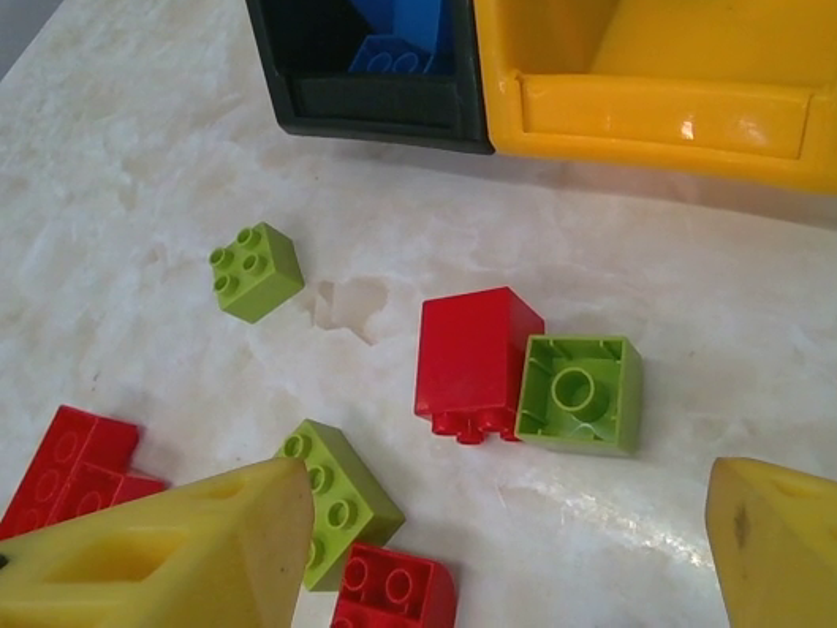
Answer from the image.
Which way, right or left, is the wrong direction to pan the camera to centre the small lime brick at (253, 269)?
right
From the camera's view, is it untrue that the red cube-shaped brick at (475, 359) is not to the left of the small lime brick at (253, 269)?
no
